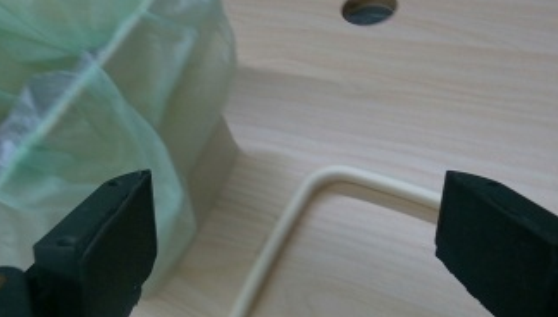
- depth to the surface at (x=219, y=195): 27 cm
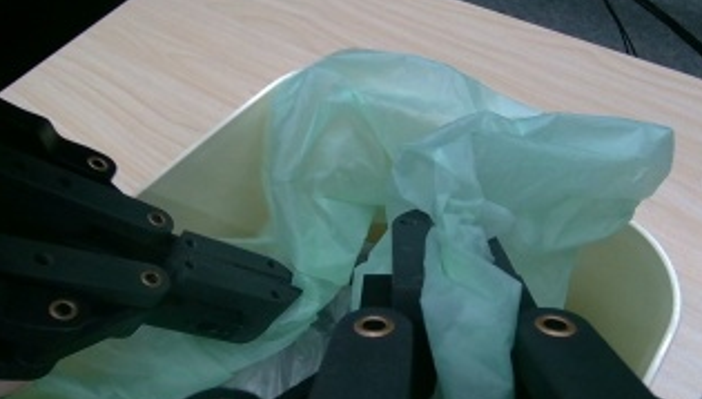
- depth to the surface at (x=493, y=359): 7 cm
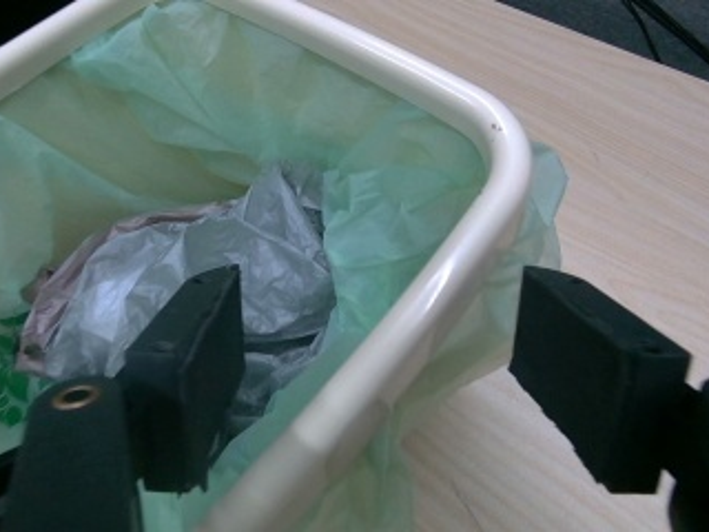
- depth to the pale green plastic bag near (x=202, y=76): 17 cm
